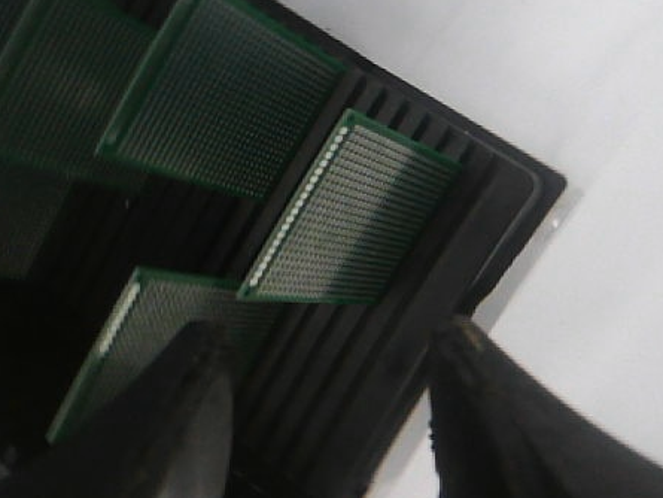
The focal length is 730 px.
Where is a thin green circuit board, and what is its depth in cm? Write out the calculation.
Location: (359, 209)
Edges: (305, 301), (404, 136)
Span in the image = √((404 - 305)² + (301 - 136)²) = 192 px
Real span ≈ 6.0 cm
Distance from the camera = focal length × real span / span in the image = 730 × 6.0 / 192 = 22.8 cm
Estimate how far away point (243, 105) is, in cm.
24.6
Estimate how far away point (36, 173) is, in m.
0.293
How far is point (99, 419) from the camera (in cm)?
9.2
